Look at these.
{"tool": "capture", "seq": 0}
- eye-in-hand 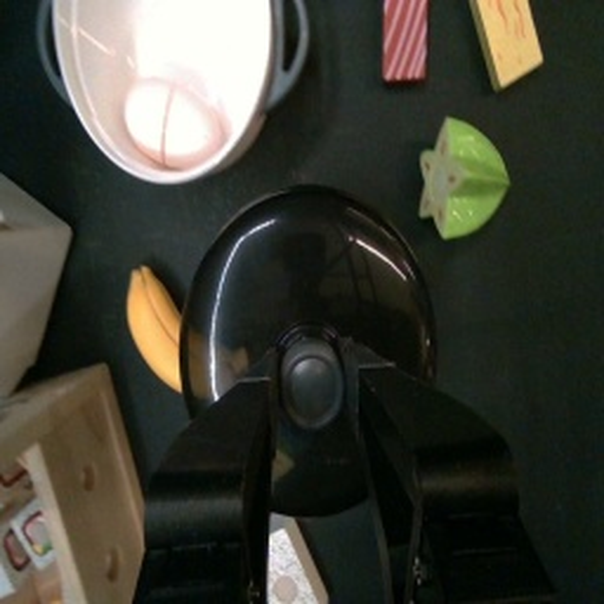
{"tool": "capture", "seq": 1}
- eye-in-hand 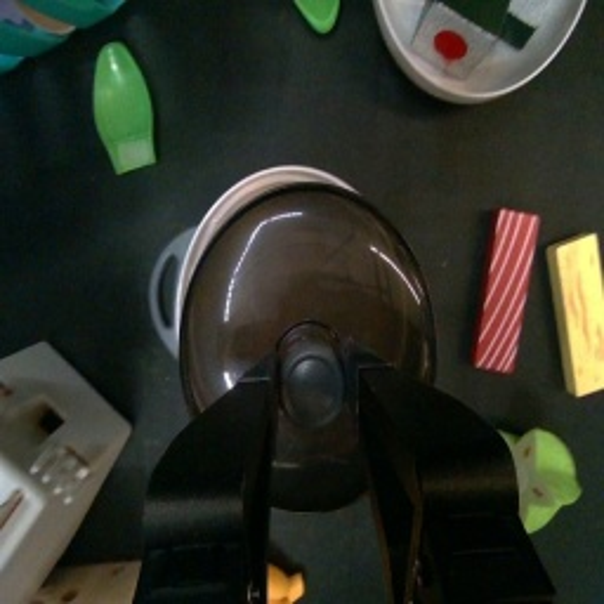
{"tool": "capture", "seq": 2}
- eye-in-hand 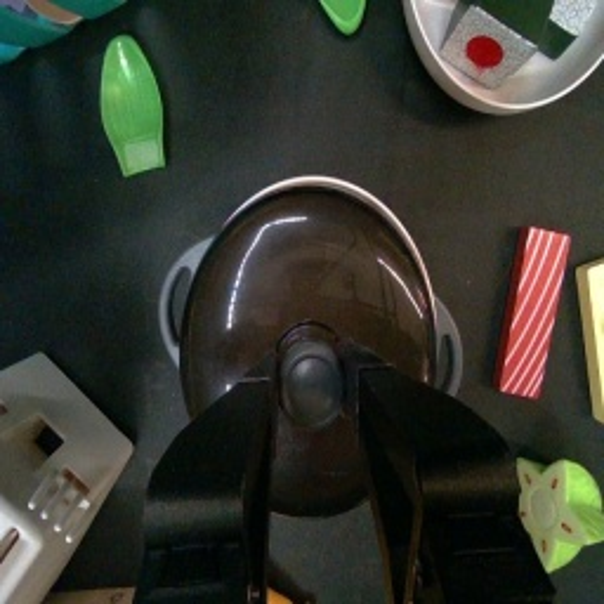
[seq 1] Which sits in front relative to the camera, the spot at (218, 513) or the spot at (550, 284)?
spot at (218, 513)
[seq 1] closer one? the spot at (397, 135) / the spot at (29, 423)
spot at (29, 423)
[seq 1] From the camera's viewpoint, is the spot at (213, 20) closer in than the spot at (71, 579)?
Yes.
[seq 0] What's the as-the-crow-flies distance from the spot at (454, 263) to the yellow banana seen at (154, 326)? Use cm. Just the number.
20.6
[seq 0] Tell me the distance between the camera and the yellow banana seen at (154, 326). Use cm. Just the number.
25.0
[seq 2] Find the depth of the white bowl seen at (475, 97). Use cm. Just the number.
18.8
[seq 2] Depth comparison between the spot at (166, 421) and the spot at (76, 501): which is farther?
spot at (166, 421)
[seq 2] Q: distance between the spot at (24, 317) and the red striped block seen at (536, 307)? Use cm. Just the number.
31.7
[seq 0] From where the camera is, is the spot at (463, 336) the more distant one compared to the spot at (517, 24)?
Yes.
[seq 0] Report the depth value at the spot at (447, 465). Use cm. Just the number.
7.2
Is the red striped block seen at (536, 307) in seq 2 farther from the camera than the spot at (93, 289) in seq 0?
No.
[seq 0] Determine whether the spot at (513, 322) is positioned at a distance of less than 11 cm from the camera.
No.
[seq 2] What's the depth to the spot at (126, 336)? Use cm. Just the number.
23.3
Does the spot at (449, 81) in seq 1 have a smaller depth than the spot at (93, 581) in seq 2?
Yes.
